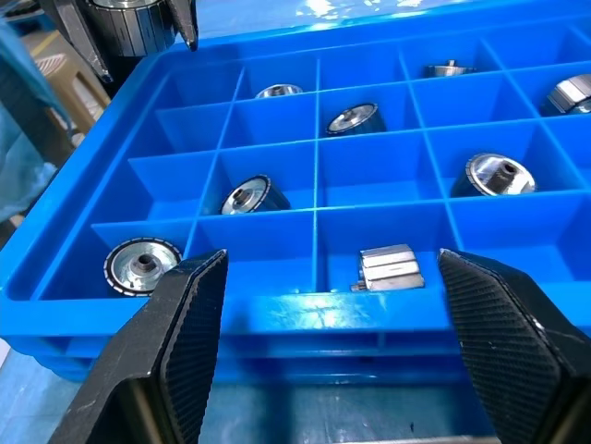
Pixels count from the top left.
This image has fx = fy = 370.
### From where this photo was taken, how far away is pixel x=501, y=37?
Around 22.2 cm.

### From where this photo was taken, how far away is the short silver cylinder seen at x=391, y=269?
Around 13.2 cm.

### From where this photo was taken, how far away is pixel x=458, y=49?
Around 22.9 cm.

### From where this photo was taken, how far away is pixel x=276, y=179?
Around 20.0 cm.

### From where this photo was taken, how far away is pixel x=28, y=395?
Around 15.4 cm.

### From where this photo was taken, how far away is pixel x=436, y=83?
Around 20.3 cm.

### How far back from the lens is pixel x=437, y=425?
Around 12.4 cm.

